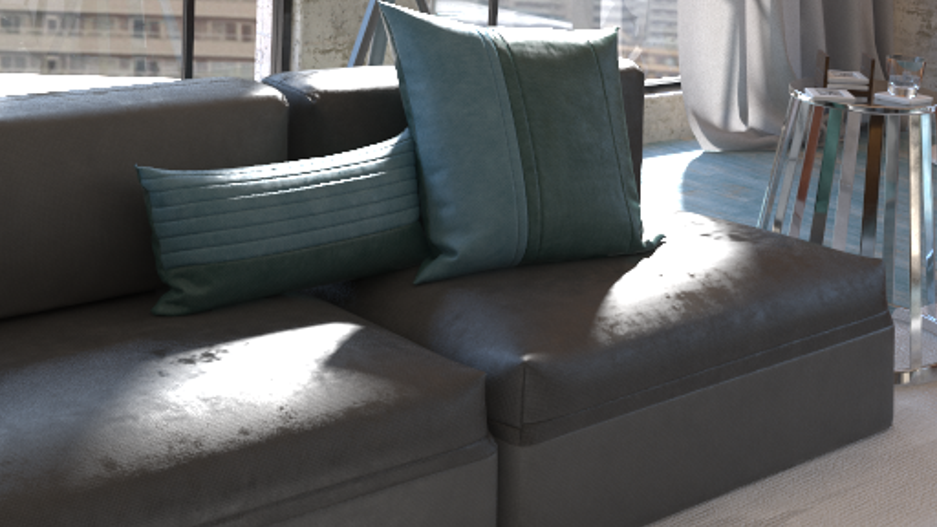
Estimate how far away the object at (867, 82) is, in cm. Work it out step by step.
Edges: (804, 89), (930, 95)
Real span ≈ 28.3 cm
Apparent span = sqrt((930 - 804)^2 + (95 - 89)^2) = 126 px
Focal length ≈ 1620 px
Depth = focal length * real span / apparent span = 1620 * 28.3 / 126 = 363.9 cm
